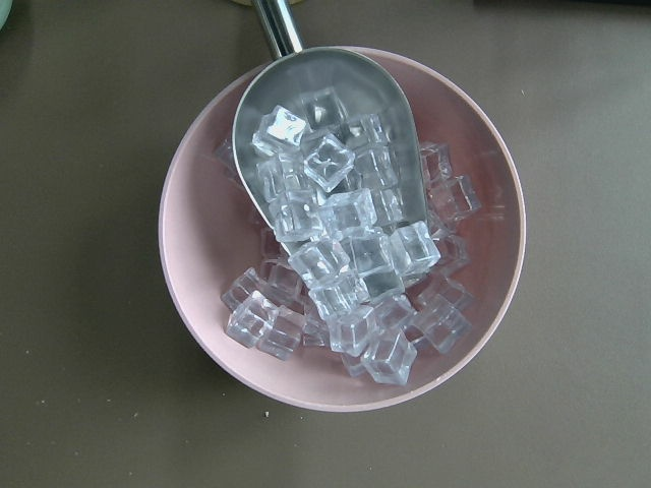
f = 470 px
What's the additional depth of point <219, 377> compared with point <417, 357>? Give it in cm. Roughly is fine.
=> 8 centimeters
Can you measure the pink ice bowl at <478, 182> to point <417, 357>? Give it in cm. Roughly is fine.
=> 11 centimeters
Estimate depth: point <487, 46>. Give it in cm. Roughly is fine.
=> 35 centimeters
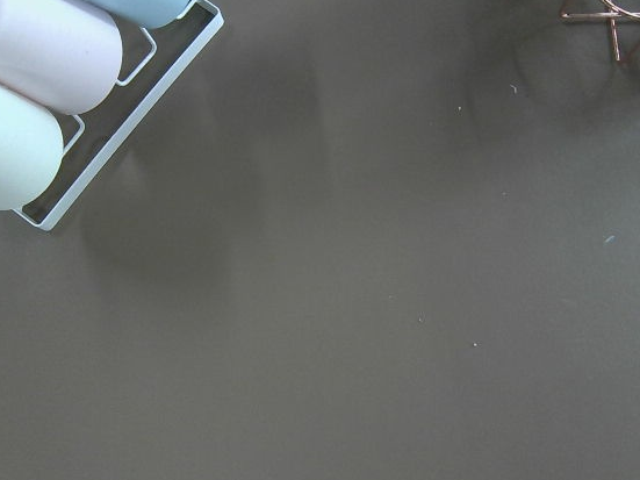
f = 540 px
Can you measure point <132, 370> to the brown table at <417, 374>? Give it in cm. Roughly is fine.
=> 21 centimeters
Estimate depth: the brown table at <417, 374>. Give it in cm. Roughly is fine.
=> 38 centimeters
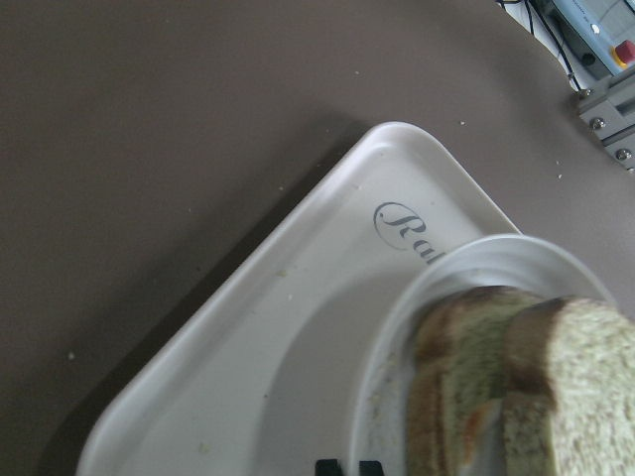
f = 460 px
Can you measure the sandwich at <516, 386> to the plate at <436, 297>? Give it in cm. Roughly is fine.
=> 5 centimeters
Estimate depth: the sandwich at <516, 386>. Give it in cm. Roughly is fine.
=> 17 centimeters
